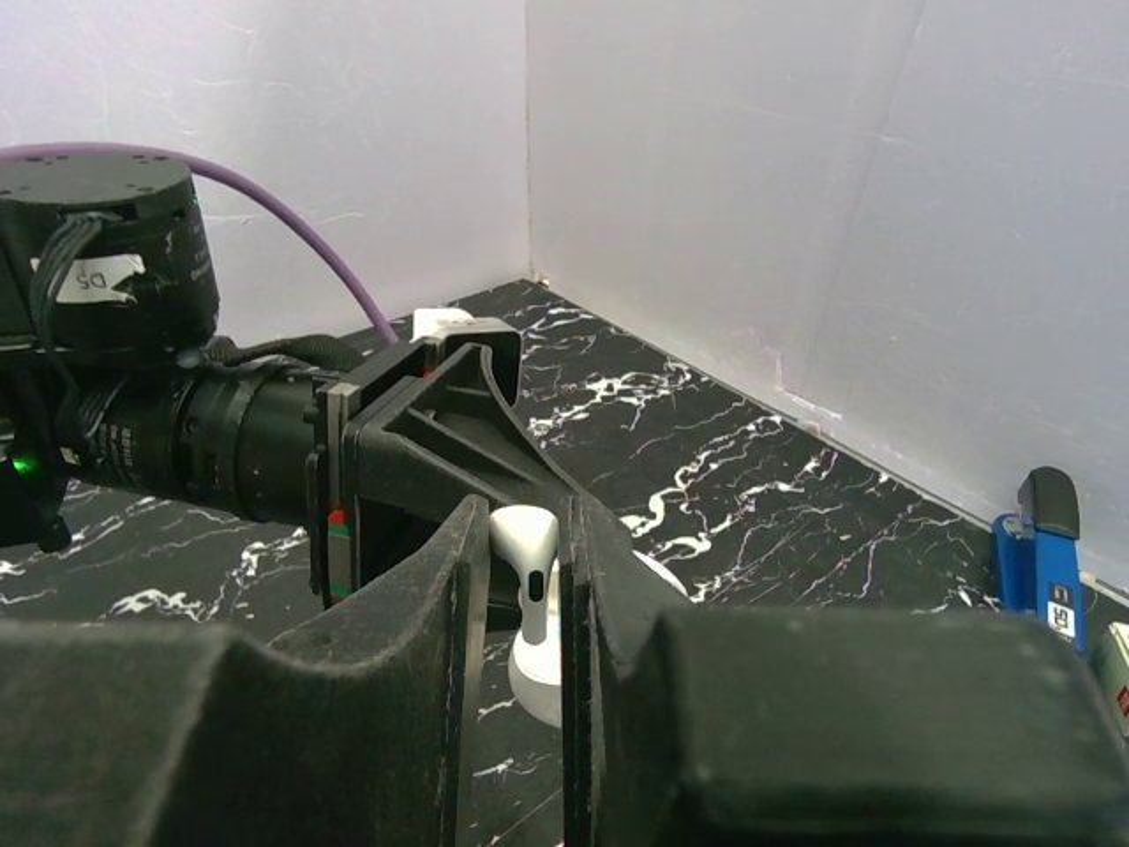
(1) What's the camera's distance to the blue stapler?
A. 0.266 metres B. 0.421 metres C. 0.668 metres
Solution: B
